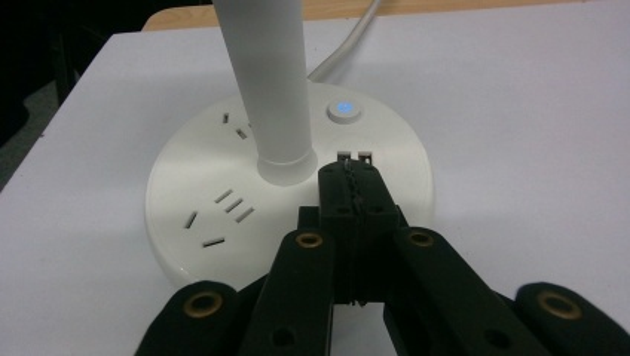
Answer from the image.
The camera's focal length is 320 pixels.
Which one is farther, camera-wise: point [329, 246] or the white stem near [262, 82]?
white stem near [262, 82]

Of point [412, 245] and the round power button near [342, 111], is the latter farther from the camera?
yes

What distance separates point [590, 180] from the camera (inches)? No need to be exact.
6

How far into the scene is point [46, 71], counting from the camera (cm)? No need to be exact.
116

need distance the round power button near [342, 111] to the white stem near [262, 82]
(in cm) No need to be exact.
6

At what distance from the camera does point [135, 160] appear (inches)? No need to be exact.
7

